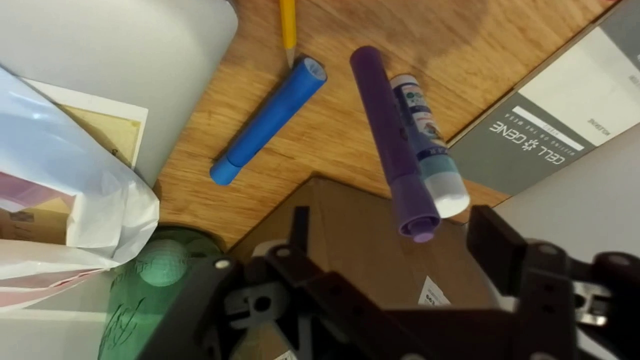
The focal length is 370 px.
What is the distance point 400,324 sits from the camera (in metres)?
0.09

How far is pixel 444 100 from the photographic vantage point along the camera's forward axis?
25.8 centimetres

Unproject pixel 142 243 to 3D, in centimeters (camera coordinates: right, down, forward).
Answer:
(-14.0, 4.7, 28.5)

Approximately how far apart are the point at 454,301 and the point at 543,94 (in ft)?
0.60

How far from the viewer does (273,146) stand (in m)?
0.27

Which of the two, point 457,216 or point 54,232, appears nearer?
point 54,232

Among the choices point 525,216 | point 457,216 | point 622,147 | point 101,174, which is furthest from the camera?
point 457,216

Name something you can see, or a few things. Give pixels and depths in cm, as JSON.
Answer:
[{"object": "wooden desktop", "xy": [300, 152], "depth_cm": 28.3}]

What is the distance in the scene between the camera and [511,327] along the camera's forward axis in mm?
86

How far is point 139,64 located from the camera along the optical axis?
18.7 cm

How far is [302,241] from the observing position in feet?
0.42

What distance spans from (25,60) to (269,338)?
9.18 inches

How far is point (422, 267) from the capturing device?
32.4 centimetres

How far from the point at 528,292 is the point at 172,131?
0.20m

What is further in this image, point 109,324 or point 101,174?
point 109,324

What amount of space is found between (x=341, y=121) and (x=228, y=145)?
8.3cm

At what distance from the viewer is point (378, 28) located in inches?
8.08

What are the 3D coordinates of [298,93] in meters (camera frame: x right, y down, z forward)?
(-0.014, -0.052, 0.215)
